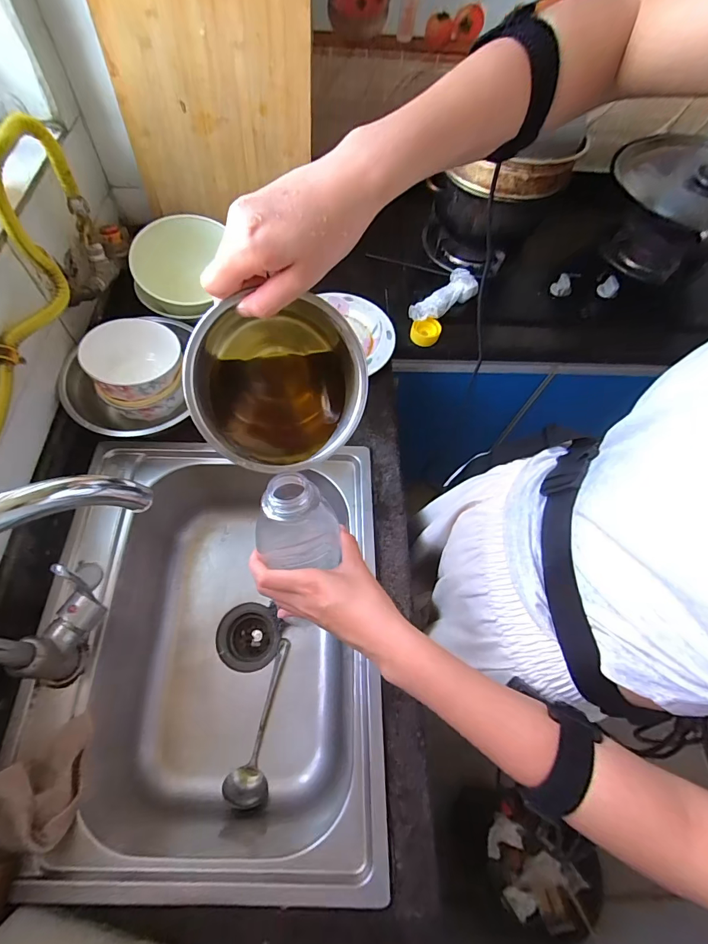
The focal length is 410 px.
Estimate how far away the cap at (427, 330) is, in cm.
76.8
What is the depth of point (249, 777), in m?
0.60
